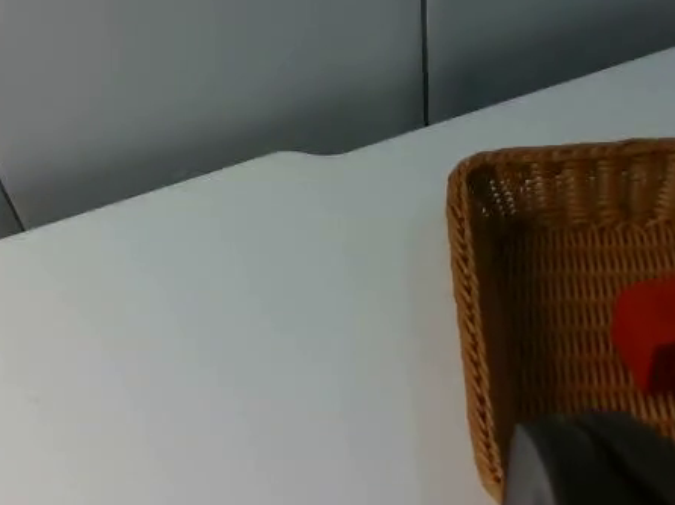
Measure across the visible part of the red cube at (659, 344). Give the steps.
Physical size ≈ 6.7 cm
Endpoints: (659, 280), (659, 390)
Apparent size = 390 − 280 = 110 px
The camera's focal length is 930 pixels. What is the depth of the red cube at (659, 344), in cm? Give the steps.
Distance from the camera = focal length × physical size / apparent size = 930 × 6.7 / 110 = 56.6 cm
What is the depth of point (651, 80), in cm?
78.8
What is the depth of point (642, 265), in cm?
64.5
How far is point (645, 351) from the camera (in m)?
0.56
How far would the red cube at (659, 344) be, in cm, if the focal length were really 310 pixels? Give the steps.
Distance from the camera = focal length × physical size / apparent size = 310 × 6.7 / 110 = 18.9 cm
